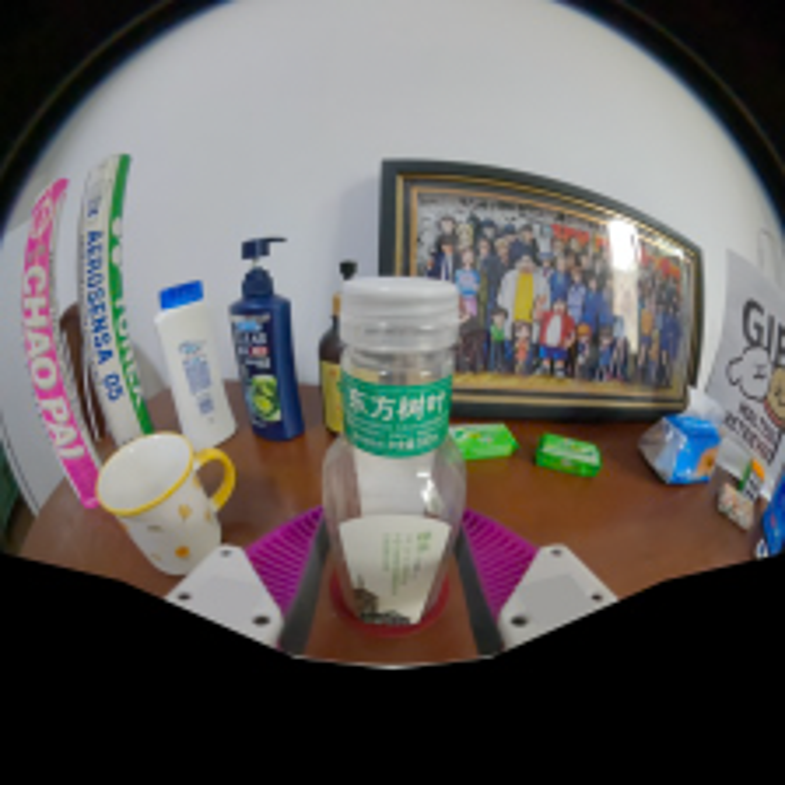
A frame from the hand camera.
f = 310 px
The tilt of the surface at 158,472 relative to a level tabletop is 52°.
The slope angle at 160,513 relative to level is 85°.
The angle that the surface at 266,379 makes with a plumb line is 1°.
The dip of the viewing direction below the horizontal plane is 26°.
